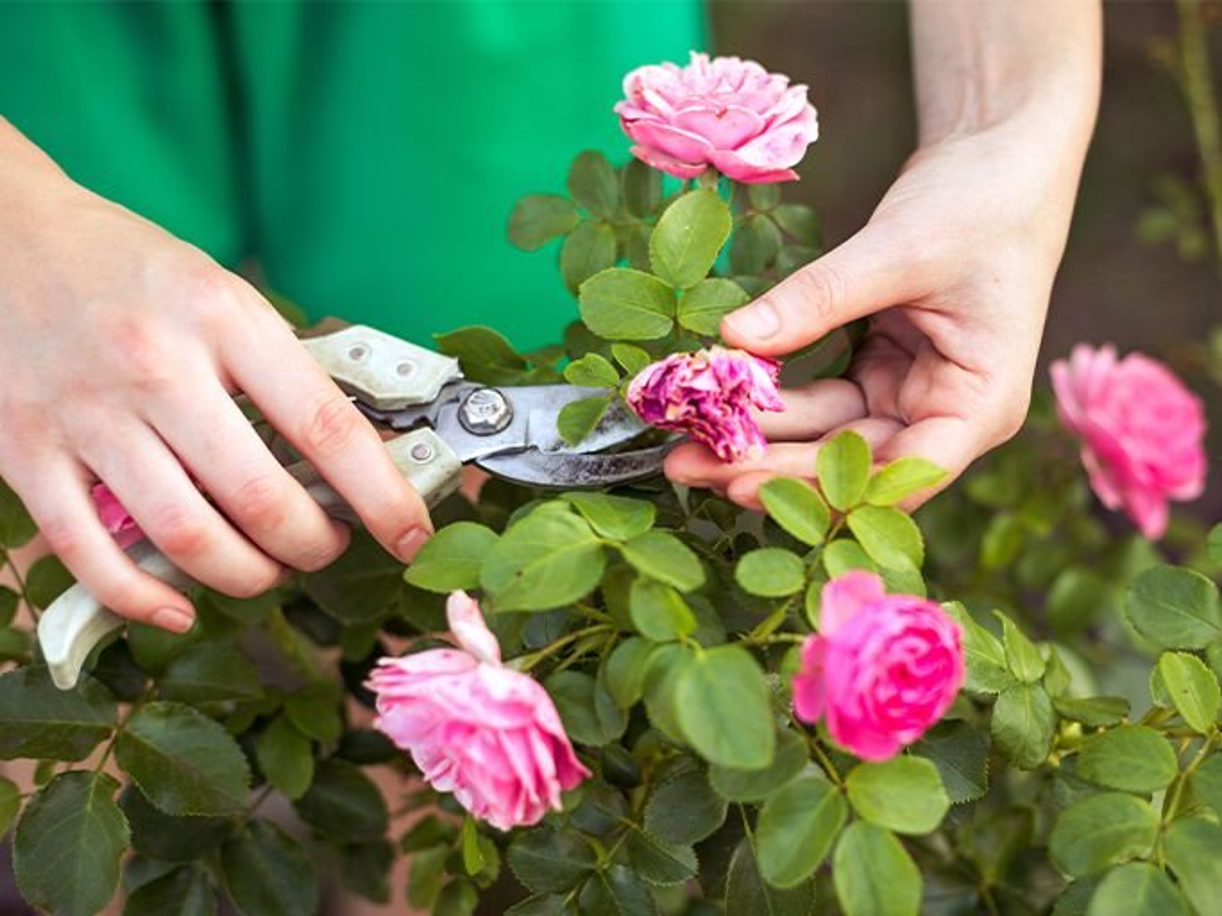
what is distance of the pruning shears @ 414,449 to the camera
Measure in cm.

Maybe 60.3 centimetres.

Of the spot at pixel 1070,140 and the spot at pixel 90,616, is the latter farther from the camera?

no

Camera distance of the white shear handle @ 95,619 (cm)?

Roughly 57.1 centimetres.

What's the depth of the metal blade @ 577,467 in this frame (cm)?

About 60.7 centimetres.

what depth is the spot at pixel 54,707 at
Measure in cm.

The camera is 60.3 centimetres from the spot at pixel 54,707.

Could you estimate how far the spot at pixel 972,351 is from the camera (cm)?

Somewhere near 63.0 centimetres.

